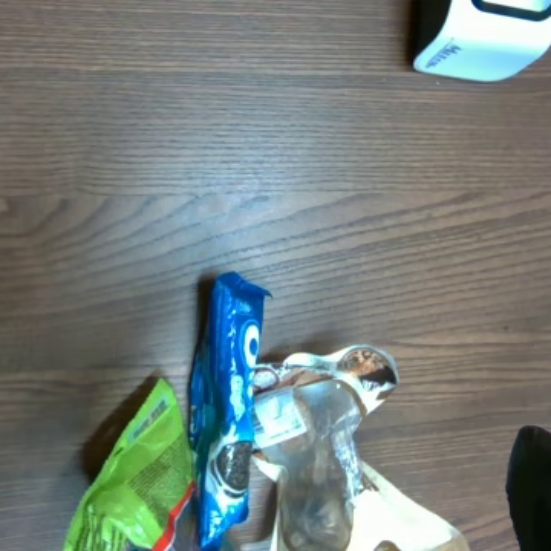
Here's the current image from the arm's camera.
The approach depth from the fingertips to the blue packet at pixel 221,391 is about 19.7 cm.
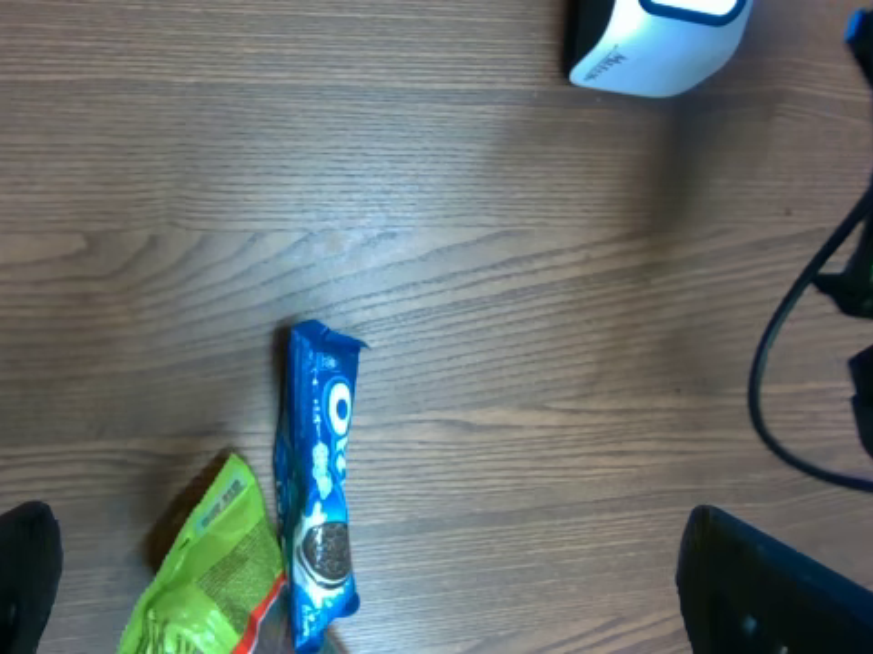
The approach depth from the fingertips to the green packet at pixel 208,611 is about 13.5 cm.
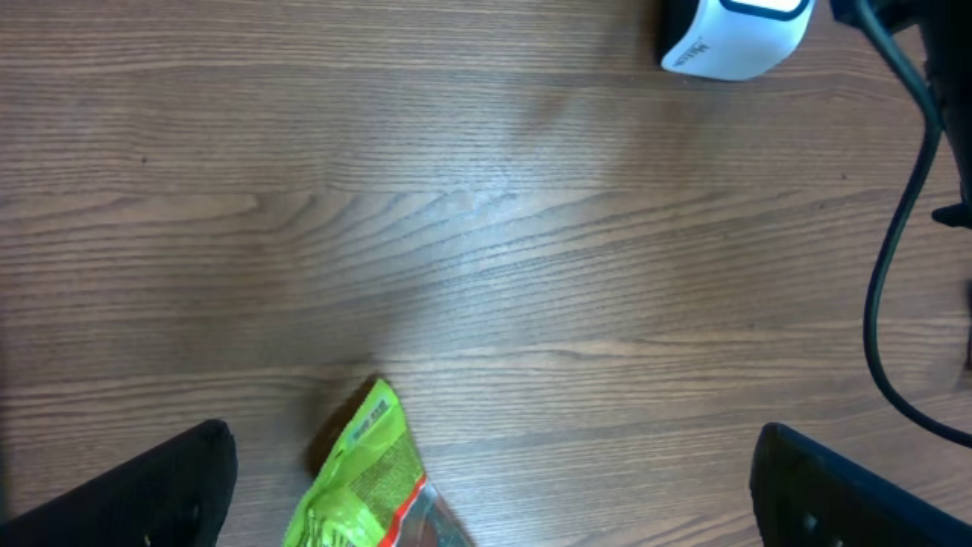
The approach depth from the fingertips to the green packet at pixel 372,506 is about 14.1 cm.
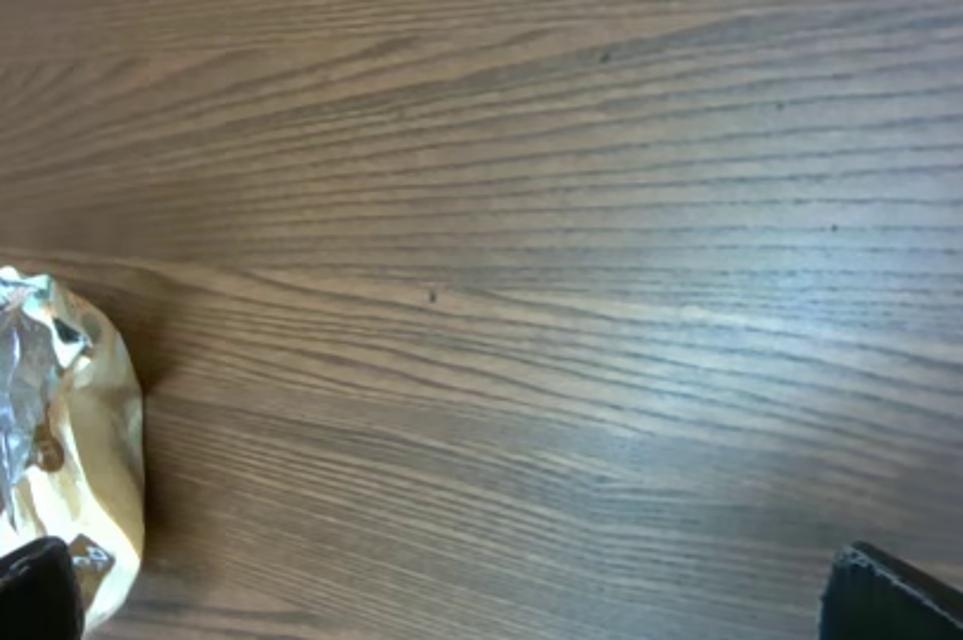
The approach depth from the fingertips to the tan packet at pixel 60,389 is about 24.4 cm.
